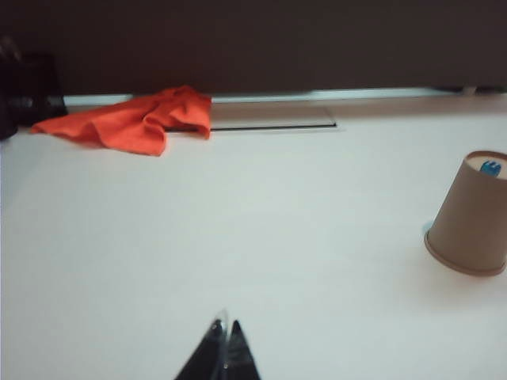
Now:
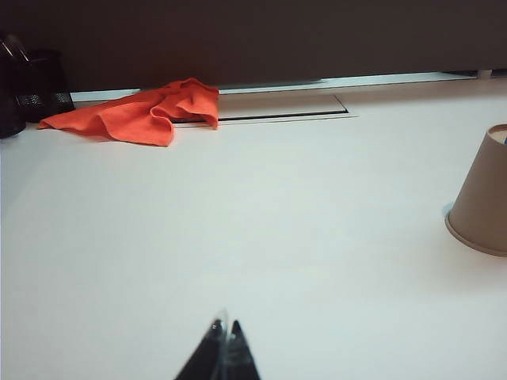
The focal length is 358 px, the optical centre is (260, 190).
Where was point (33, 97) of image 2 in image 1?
[26, 101]
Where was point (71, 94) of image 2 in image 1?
[65, 98]
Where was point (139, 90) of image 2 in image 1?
[132, 97]
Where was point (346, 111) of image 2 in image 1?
[334, 124]
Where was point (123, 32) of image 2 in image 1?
[119, 39]
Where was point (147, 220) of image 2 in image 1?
[140, 231]
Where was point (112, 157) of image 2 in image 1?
[104, 165]
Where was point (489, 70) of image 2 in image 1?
[474, 88]
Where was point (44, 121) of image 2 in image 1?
[37, 125]
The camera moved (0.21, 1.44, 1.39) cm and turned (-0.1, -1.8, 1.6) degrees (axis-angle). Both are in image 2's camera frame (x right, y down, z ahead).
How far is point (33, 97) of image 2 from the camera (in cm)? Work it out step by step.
In image 1: (26, 101)
Lens distortion: small
With the camera's turn undone = (26, 101) rotated by (0.1, 1.8, -1.6) degrees = (39, 108)
Shift in y = 108 - 97 = 11 px
Pixels from centre = 108 - 190 = -82 px
Depth = (focal length * move down - pixels from centre * move ahead) / shift = (358 * 1.44 - (-82) * 1.39) / 11 = (515.52 - (-113.98)) / 11 = 629.5 / 11 = 57.2 cm
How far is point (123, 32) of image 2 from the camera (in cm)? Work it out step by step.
In image 1: (119, 39)
Lens distortion: small
With the camera's turn undone = (119, 39) rotated by (0.1, 1.8, -1.6) degrees = (128, 44)
Shift in y = 44 - 32 = 12 px
Pixels from centre = 44 - 190 = -146 px
Depth = (focal length * move down - pixels from centre * move ahead) / shift = (358 * 1.44 - (-146) * 1.39) / 12 = (515.52 - (-202.94)) / 12 = 718.46 / 12 = 59.9 cm
